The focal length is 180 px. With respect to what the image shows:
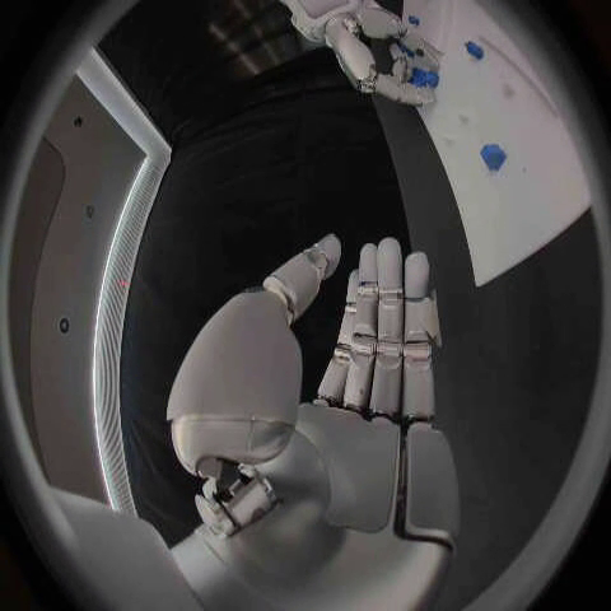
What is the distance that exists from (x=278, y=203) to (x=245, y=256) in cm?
26.4

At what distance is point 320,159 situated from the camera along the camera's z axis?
0.79m

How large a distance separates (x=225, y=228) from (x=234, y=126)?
37.98 inches

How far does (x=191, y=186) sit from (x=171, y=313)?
78.8 cm

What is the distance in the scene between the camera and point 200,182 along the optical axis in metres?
0.97

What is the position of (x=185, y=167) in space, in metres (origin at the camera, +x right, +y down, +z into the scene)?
(-1.072, -0.968, 1.098)

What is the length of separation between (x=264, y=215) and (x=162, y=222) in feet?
2.98

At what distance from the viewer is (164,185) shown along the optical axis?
111.4 cm

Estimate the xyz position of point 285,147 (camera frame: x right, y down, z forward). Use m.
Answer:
(-0.137, -0.768, 0.876)

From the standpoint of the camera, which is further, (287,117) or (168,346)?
(287,117)

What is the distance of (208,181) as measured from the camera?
95.8cm

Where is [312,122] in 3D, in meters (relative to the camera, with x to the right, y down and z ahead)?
(0.025, -0.932, 0.870)

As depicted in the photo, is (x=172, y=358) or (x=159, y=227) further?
(x=159, y=227)

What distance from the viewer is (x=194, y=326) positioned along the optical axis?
0.70 meters

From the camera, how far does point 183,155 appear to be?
1.17 metres

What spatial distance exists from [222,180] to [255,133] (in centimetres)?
40.8

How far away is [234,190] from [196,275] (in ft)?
1.48

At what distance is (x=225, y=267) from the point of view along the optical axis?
29.54 inches

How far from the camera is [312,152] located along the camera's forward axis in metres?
0.81

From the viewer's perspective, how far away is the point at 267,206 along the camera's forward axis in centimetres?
79.0
